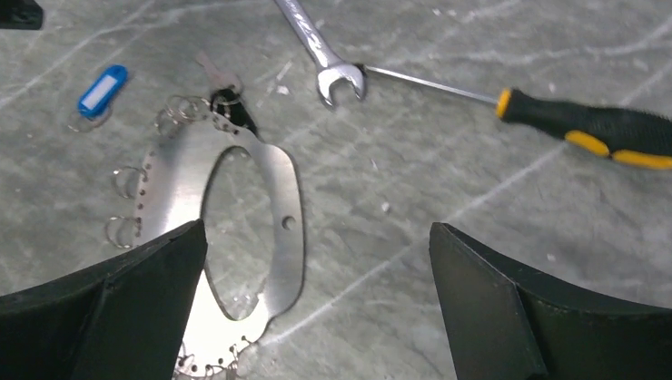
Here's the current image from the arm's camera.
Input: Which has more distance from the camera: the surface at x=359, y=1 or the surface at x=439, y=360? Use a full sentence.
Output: Of the surface at x=439, y=360 and the surface at x=359, y=1, the one with the larger depth is the surface at x=359, y=1.
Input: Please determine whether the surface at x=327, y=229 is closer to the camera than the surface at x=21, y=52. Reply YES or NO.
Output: YES.
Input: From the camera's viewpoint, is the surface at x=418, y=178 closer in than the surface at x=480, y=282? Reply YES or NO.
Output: NO.
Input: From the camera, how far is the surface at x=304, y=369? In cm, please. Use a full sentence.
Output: The surface at x=304, y=369 has a depth from the camera of 23.3 centimetres.
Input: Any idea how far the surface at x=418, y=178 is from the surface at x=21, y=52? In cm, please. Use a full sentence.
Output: Between the surface at x=418, y=178 and the surface at x=21, y=52, the distance is 35.0 centimetres.
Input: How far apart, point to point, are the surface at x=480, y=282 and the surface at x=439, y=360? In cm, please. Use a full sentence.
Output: The distance of the surface at x=480, y=282 from the surface at x=439, y=360 is about 14.7 centimetres.
